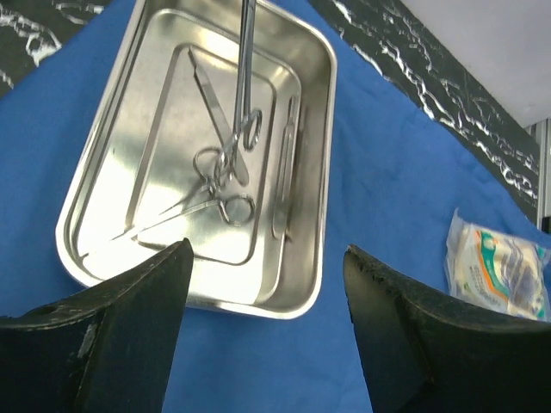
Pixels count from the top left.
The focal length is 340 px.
- how far away is the spot at pixel (232,77) from the camera in this shot
- I'd estimate 0.288 metres.
- distance from camera to the spot at pixel (504,237)?
- Looks like 0.350 metres.
- Is the spot at pixel (207,276) nearer than 0.5 metres to the camera or not?
- yes
- Estimate how far from the lens the spot at pixel (489,117) is.
- The depth is 0.496 metres.
- Distance of the spot at pixel (232,77) relative to the spot at pixel (212,69)?
- ~0.018 metres
- Given the spot at pixel (101,70) and the spot at pixel (212,69), return the one farther from the camera.
- Looks like the spot at pixel (212,69).
